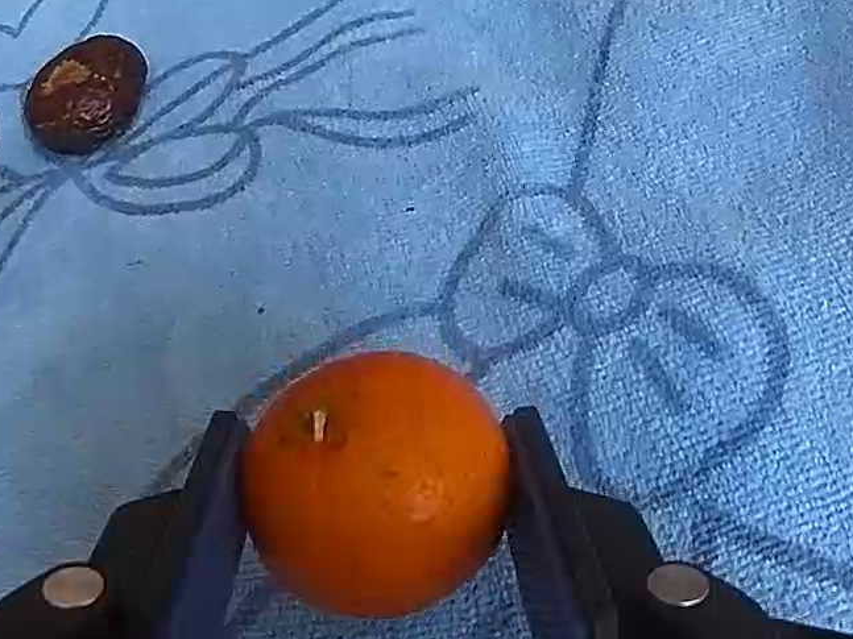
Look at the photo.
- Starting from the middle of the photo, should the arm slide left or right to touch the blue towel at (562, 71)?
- right
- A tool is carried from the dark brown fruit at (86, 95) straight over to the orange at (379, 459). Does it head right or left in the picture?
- right
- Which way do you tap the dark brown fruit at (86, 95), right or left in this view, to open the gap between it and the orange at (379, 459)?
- left
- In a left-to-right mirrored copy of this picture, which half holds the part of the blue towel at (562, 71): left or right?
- left
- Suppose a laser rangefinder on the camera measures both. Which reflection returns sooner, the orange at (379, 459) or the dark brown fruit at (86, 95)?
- the orange
